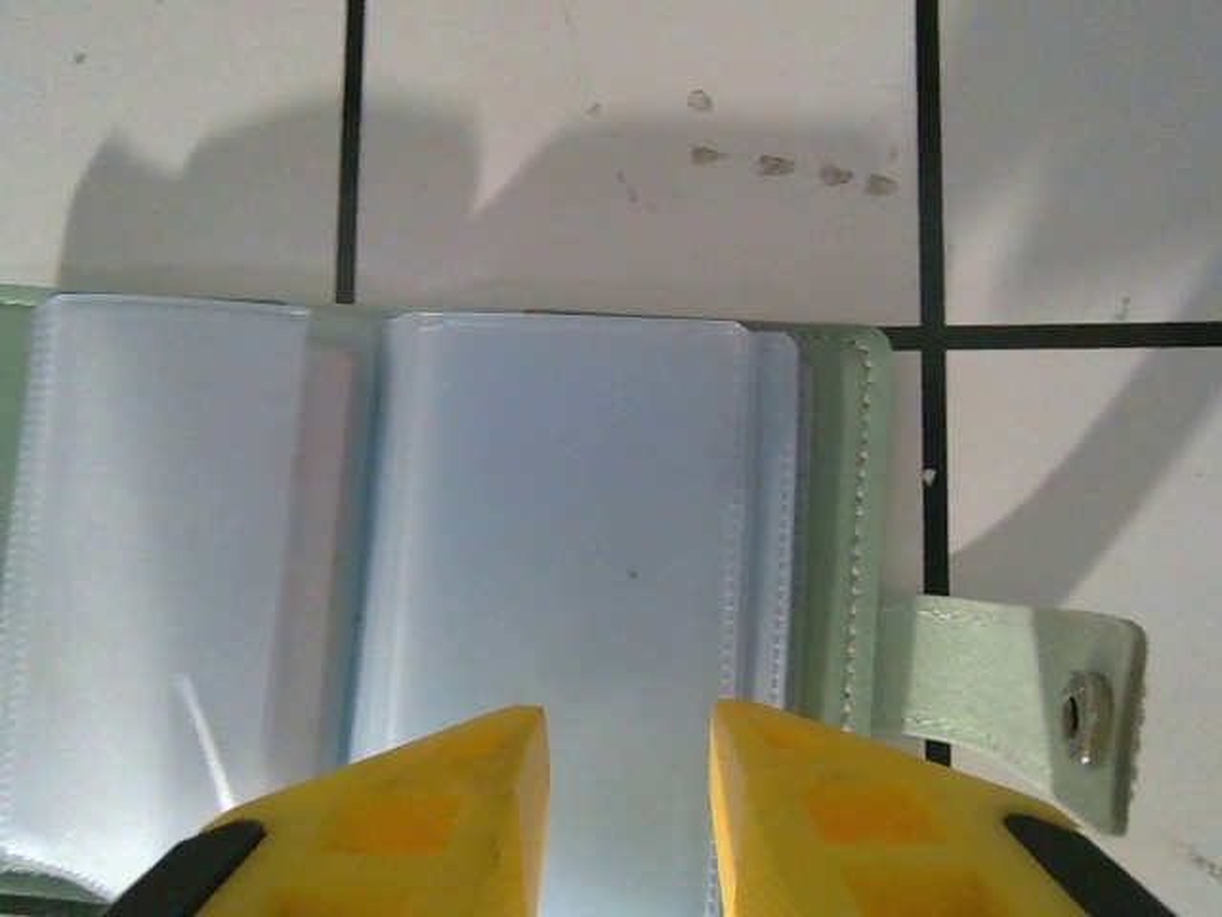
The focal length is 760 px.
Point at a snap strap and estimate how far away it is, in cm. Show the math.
Pixel: (1012, 698)
Opposite edges: (875, 695), (1139, 727)
Size in pixels = √((1139 - 875)² + (727 - 695)²) = 266 px
True size ≈ 3.9 cm
Distance from the camera = focal length · true size / size in pixels = 760 · 3.9 / 266 = 11.1 cm
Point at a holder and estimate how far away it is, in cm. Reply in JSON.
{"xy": [575, 535], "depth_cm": 11.8}
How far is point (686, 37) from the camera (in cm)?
12.8
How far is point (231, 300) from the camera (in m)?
0.14
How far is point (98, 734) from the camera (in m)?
0.12
